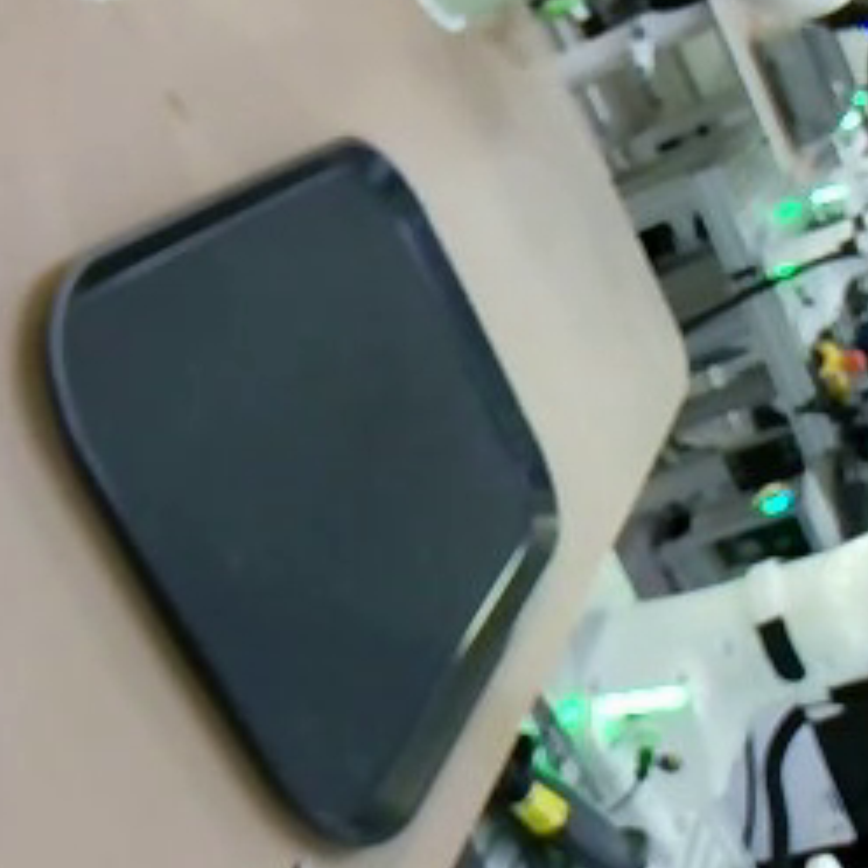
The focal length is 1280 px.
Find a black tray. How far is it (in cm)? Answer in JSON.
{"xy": [302, 442], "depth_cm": 56.4}
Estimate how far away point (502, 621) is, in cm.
66.0
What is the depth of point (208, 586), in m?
0.474
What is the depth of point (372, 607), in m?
0.571
